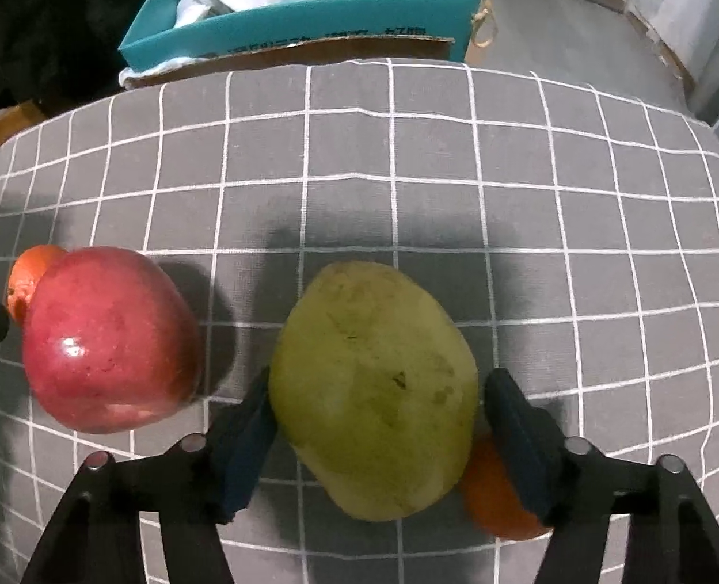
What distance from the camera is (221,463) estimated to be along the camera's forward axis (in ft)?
0.236

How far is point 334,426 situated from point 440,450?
0.027m

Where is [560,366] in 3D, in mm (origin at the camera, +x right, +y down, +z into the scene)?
(87, 33, 135)

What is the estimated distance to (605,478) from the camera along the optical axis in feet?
0.189

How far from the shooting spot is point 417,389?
0.081 meters

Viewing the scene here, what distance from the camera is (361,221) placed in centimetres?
15.1

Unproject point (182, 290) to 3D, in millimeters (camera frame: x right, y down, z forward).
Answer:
(-82, 0, 149)

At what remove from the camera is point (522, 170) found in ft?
0.498

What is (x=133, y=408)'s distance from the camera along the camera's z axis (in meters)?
0.095

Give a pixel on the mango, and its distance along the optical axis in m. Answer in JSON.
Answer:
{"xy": [375, 390], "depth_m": 0.080}

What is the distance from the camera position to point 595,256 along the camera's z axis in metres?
0.144

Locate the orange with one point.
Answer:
[29,275]

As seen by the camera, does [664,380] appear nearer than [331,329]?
No

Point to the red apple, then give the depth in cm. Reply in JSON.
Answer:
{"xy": [110, 338], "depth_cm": 8.2}

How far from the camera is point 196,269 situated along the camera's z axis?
15.1 cm

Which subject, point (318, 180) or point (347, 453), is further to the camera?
point (318, 180)

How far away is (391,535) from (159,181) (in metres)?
0.198

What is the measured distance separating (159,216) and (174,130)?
1.83 inches

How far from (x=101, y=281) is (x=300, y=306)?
0.063m

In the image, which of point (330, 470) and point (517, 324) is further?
point (517, 324)
